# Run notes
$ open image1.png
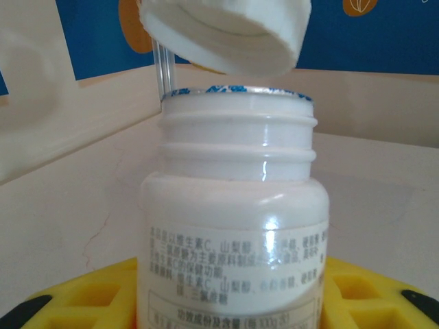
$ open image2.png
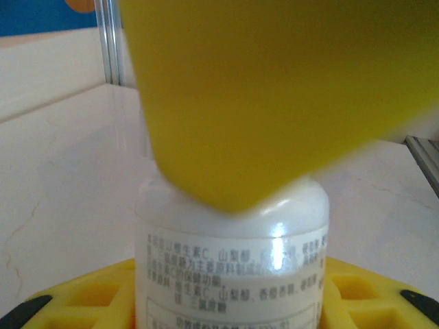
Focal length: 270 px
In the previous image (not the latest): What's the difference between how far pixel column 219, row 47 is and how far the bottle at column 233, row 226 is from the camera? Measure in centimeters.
Roughly 3.9 centimeters farther from the camera.
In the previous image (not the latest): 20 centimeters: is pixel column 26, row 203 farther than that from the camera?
yep
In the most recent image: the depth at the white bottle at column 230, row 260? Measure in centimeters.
The white bottle at column 230, row 260 sits about 4.8 centimeters away.
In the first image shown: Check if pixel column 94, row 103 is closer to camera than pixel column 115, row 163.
nope
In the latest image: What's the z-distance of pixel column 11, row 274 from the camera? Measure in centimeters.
23.3 centimeters.
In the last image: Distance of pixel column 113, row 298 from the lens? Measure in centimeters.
I'd estimate 6.2 centimeters.
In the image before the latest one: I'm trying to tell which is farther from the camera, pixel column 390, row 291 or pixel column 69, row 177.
Pixel column 69, row 177 is deeper.
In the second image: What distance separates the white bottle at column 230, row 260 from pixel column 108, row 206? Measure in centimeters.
Best guess: 30.0 centimeters.
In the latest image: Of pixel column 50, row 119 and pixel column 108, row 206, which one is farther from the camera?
Looks like pixel column 50, row 119.
